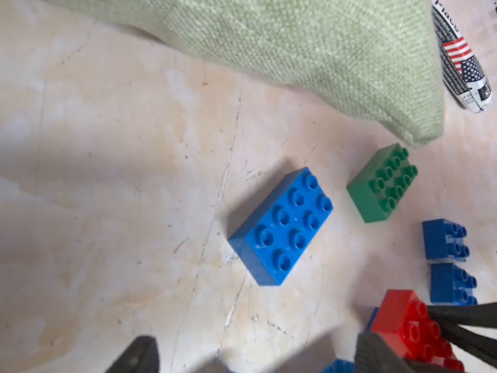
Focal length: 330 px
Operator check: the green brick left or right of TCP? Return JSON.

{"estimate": "right"}

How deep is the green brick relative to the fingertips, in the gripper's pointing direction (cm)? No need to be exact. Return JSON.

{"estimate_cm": 15}

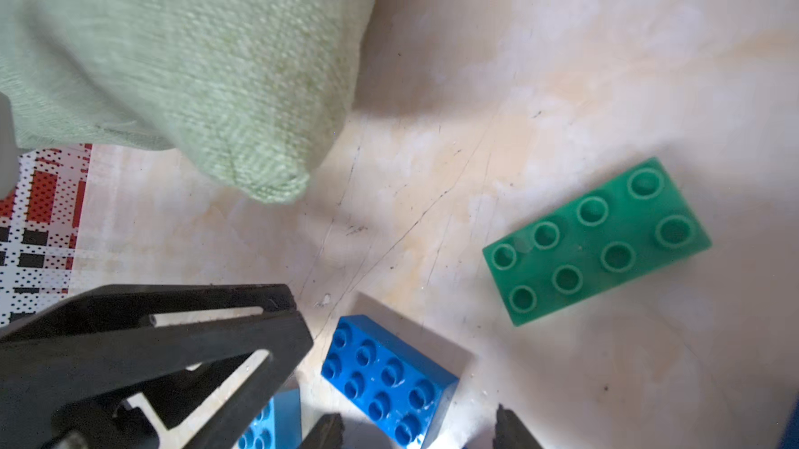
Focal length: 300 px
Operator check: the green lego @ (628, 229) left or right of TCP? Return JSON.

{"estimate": "right"}

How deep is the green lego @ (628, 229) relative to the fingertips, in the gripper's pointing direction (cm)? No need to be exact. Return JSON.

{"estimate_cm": 3}

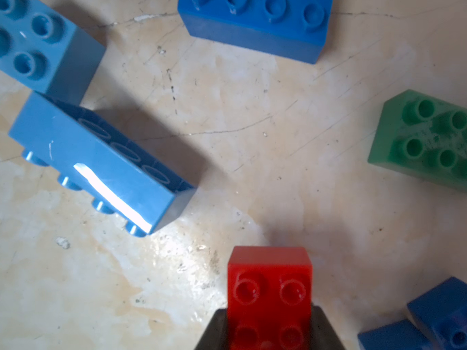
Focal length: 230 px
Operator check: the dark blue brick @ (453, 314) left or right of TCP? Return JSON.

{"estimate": "right"}

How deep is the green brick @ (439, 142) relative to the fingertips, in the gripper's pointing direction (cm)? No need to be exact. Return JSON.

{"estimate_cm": 4}

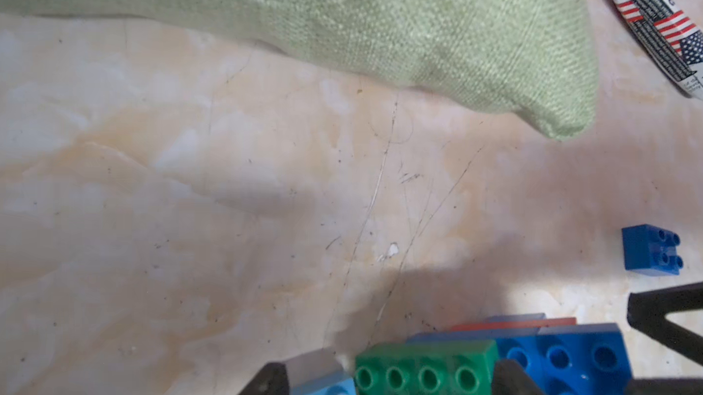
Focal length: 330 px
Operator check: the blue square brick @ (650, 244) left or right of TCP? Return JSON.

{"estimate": "right"}

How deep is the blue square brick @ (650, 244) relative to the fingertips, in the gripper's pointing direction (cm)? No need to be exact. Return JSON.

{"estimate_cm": 14}

